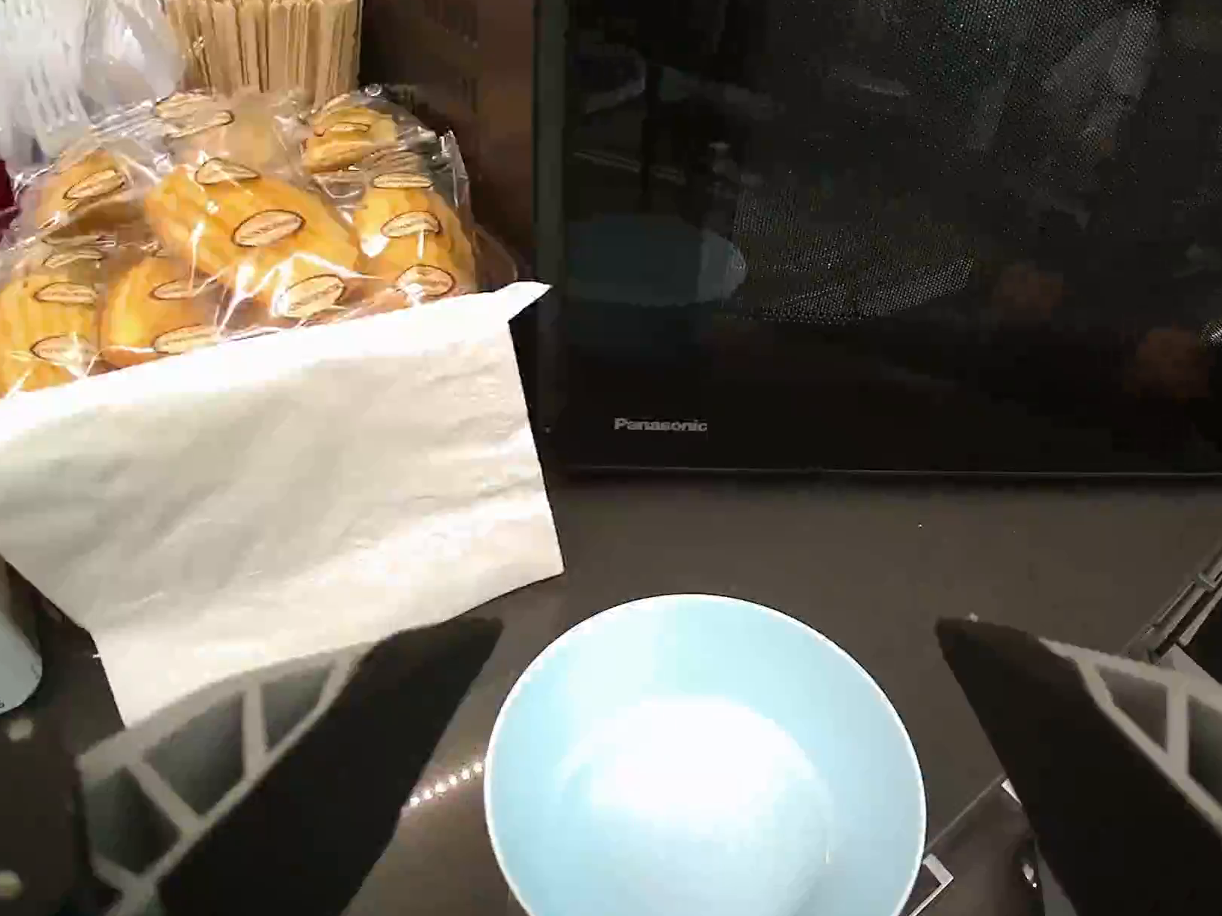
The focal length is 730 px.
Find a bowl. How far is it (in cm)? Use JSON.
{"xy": [705, 800], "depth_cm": 22.9}
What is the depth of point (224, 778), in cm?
7.0
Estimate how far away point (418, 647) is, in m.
0.098
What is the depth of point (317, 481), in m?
0.224
